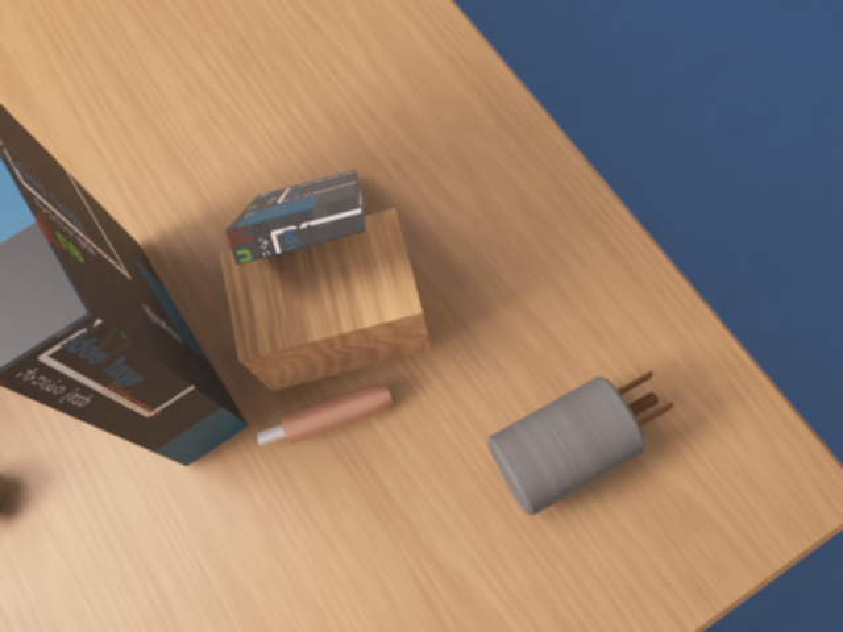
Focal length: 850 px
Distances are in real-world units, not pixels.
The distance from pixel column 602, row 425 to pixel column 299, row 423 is 109 millimeters.
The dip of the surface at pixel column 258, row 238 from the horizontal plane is 34 degrees.
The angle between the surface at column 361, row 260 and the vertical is 90 degrees.
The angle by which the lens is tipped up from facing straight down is 19 degrees.
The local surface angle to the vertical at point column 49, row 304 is 90 degrees.
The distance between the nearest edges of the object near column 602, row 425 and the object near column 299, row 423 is 39 millimeters.
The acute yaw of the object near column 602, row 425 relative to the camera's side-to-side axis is 28 degrees.
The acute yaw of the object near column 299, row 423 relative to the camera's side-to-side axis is 19 degrees.
